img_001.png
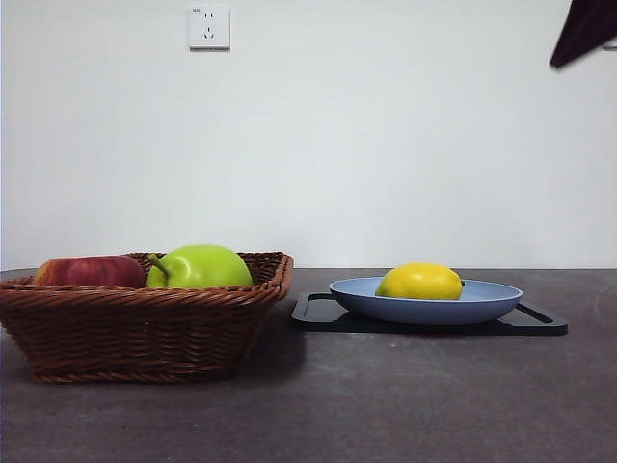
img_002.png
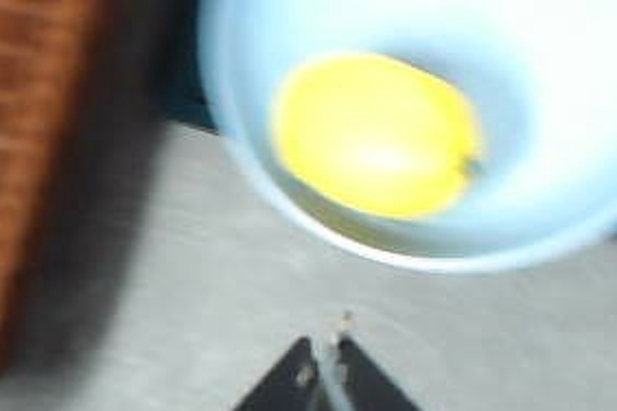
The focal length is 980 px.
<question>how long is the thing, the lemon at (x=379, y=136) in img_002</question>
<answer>Roughly 0.075 m</answer>
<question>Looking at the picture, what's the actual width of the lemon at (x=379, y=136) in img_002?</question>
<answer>Roughly 0.052 m</answer>
